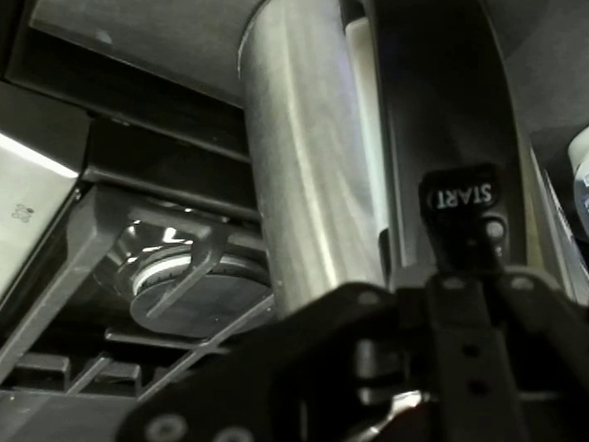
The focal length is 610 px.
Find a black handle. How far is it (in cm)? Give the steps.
Position in the image: (450, 139)
Endpoints: (381, 113), (508, 90)
Span in the image = √((508 - 381)² + (113 - 90)²) = 129 px
Real span ≈ 3.8 cm
Depth = focal length · real span / span in the image = 610 · 3.8 / 129 = 18.0 cm
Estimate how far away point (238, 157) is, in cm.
38.2
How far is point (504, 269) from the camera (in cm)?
13.7
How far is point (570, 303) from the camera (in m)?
0.124
